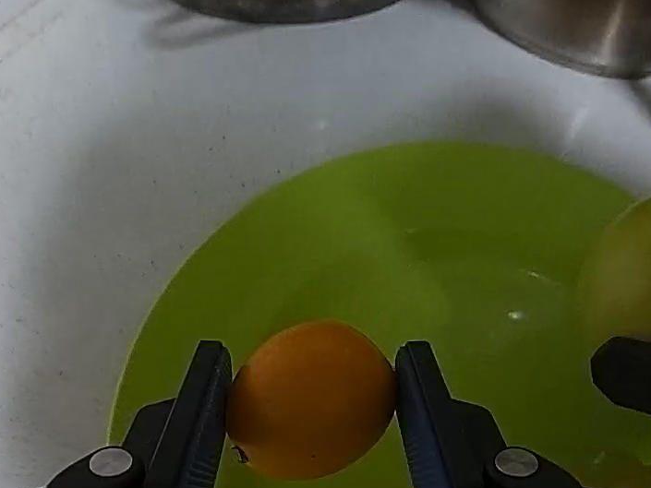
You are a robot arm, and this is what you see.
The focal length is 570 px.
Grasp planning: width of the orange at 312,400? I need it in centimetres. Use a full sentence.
For the orange at 312,400, the width is 3.5 centimetres.

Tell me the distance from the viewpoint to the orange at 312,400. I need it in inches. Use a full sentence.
The z-distance from the camera to the orange at 312,400 is 4.1 inches.

